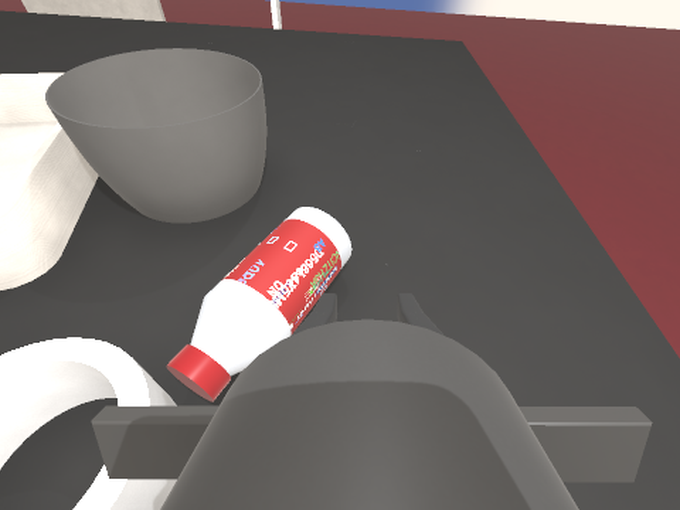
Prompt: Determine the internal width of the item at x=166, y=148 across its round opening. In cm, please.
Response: 15 centimetres

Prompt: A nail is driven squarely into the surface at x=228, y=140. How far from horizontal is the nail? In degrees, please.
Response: 3°

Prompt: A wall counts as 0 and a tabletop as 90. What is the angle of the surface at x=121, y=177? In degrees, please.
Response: 7°

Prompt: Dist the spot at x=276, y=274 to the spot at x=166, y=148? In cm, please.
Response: 12 centimetres

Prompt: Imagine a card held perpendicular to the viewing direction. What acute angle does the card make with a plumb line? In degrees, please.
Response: 48°

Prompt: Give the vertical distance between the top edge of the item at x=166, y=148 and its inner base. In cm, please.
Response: 9 centimetres

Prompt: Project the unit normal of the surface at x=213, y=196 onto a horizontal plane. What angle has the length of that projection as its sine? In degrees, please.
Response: 77°

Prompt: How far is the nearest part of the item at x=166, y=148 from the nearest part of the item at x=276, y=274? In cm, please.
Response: 6 centimetres

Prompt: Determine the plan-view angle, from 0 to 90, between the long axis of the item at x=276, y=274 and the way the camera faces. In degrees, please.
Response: 29°

